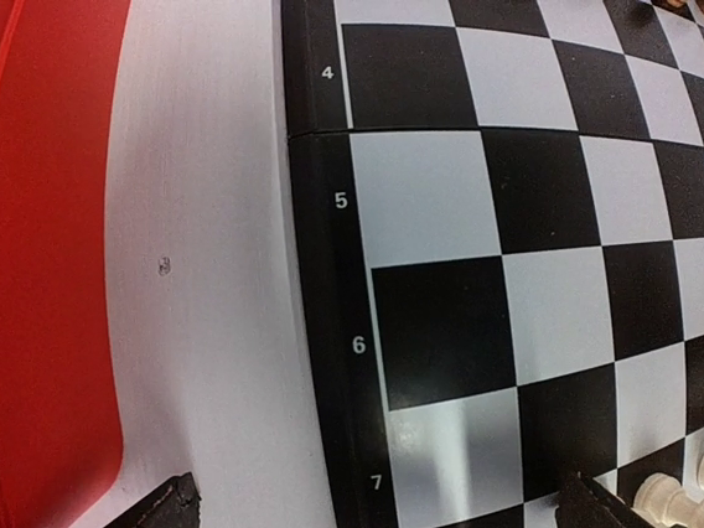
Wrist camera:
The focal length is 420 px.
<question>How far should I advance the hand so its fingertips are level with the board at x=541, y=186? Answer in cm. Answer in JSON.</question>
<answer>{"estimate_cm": 4.1}</answer>
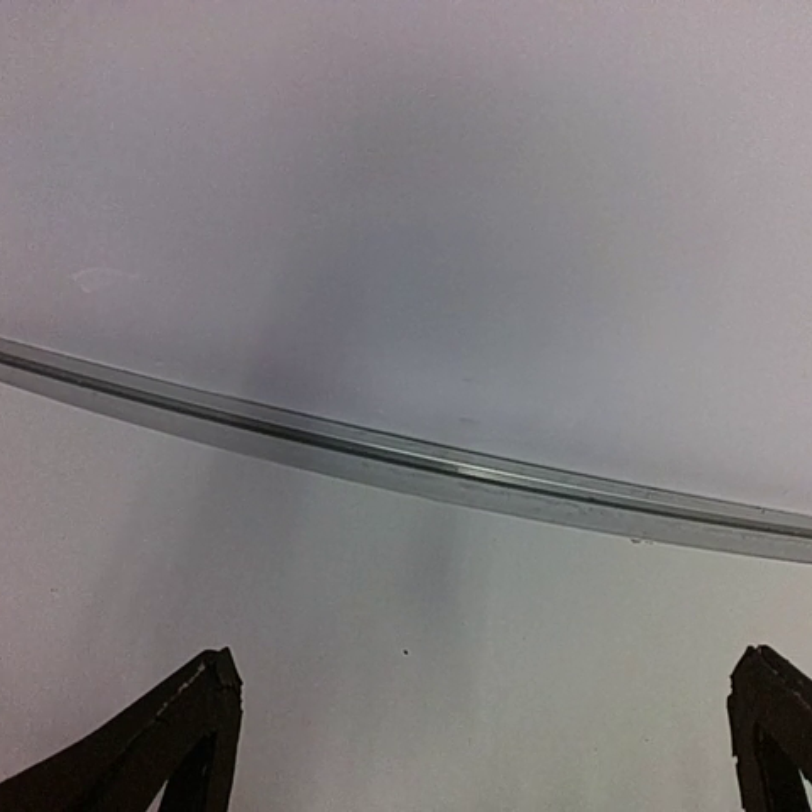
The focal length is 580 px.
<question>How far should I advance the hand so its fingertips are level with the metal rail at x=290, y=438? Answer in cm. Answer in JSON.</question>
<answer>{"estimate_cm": 21.4}</answer>
